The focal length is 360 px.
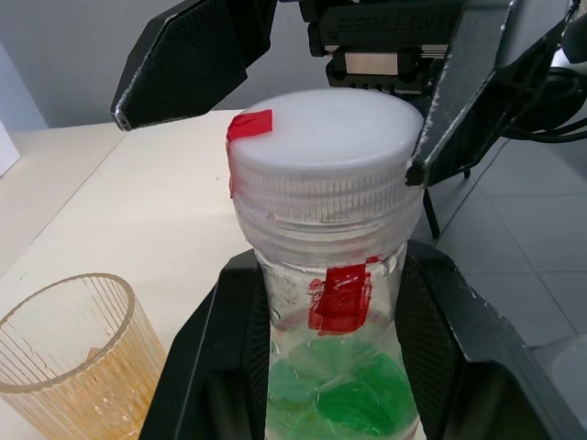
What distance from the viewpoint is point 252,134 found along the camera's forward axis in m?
0.067

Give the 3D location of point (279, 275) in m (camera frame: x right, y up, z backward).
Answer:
(-0.003, -0.011, -0.071)

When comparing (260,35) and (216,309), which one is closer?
(216,309)

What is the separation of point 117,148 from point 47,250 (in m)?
0.238

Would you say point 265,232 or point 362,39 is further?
point 362,39

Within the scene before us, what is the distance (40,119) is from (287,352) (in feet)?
3.143

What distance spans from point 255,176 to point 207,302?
1.04 inches

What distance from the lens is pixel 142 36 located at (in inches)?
3.53

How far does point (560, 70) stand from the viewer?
0.858 feet

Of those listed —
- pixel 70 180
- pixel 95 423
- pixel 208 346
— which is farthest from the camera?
pixel 70 180

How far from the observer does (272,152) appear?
6.1 centimetres

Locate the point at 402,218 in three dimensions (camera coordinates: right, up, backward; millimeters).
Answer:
(19, 0, -64)

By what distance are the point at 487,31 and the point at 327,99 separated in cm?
3.1

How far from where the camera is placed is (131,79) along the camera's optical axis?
82mm

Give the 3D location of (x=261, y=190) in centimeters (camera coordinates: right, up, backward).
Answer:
(-0.5, 0.5, -6.1)

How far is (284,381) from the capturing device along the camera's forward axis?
94 mm

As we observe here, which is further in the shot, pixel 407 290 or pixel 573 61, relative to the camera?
pixel 573 61

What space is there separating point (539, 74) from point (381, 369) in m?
0.073

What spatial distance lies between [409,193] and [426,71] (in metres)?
0.062

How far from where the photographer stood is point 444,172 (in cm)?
6.5

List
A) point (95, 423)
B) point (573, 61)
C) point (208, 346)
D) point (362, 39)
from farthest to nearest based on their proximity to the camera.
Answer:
1. point (573, 61)
2. point (95, 423)
3. point (362, 39)
4. point (208, 346)

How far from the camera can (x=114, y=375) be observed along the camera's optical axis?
6.67 inches

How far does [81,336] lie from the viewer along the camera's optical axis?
0.685 feet
